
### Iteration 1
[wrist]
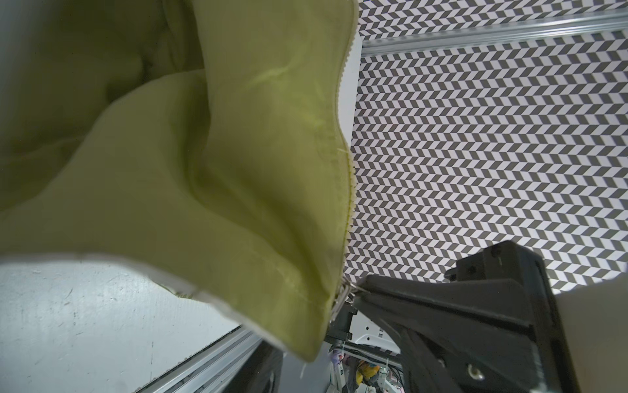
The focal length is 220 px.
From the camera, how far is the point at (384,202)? about 0.805m
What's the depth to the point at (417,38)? about 0.680m
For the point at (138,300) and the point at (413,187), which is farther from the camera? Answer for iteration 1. the point at (413,187)

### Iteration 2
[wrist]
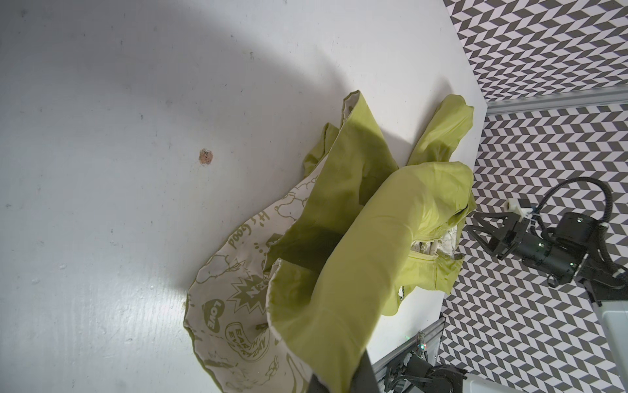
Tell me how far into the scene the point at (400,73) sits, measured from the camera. about 0.362m
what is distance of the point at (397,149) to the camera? about 0.392m
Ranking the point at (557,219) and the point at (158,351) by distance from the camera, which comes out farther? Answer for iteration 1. the point at (557,219)
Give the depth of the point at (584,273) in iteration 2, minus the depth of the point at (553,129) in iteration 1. -0.159m
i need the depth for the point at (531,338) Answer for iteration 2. about 0.643m
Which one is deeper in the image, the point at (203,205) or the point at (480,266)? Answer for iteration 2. the point at (480,266)
